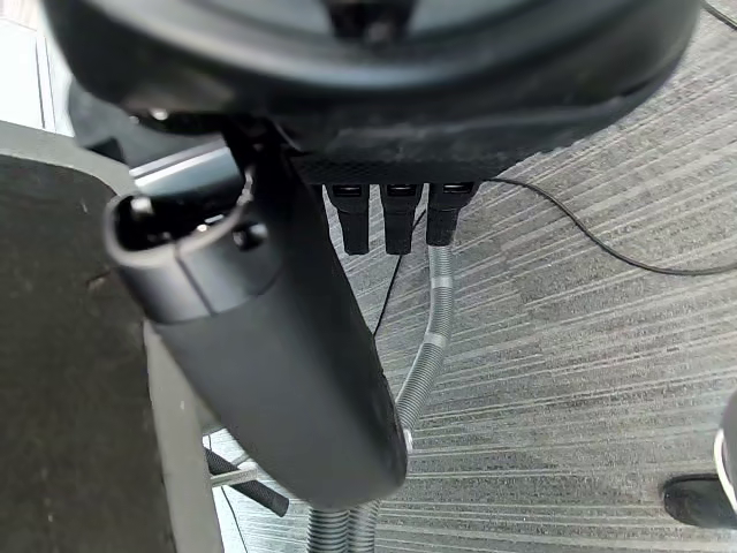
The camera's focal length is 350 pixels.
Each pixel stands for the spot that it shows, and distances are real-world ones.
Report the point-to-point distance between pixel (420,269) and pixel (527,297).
I get 8.1 inches.
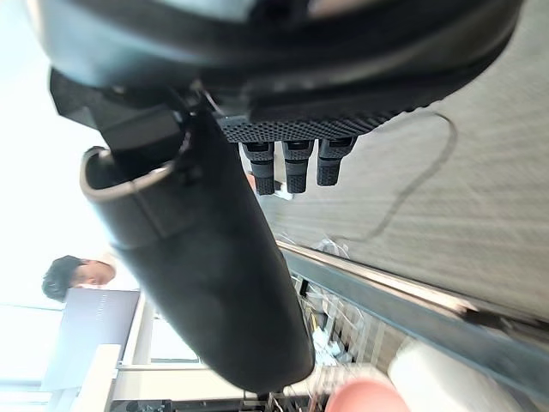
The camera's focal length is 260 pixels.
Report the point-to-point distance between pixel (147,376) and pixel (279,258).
I get 24.0 inches.
